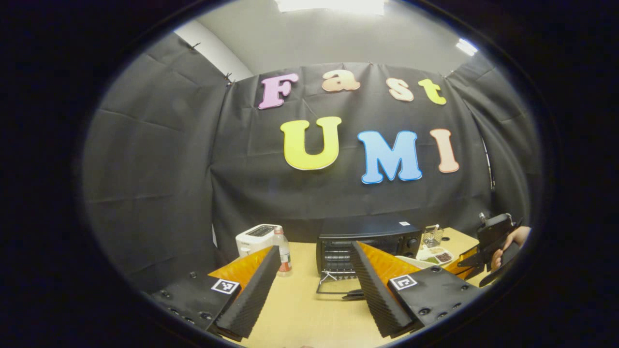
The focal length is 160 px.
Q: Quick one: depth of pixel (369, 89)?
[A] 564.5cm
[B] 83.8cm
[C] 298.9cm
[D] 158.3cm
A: [B] 83.8cm
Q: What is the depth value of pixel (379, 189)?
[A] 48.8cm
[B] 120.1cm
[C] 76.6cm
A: [C] 76.6cm
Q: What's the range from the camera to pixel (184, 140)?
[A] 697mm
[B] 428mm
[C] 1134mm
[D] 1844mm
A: [A] 697mm
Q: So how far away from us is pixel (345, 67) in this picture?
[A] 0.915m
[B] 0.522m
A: [A] 0.915m
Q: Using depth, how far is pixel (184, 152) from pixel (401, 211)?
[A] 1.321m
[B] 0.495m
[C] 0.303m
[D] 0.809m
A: [A] 1.321m
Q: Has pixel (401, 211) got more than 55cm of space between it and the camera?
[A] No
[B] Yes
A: [B] Yes
